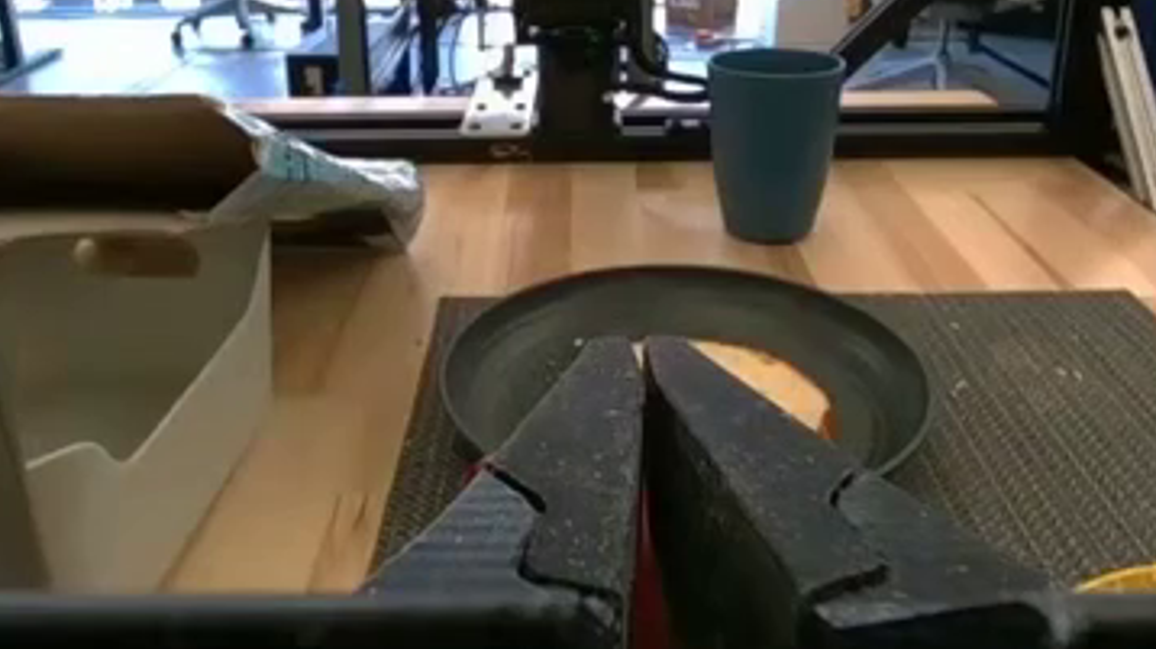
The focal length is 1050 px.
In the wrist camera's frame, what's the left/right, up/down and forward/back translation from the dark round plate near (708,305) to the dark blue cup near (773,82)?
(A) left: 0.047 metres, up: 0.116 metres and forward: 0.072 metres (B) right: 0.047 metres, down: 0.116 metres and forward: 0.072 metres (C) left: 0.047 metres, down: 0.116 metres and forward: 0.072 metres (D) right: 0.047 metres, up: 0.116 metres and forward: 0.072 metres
D
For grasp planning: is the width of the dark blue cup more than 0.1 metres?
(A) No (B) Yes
A
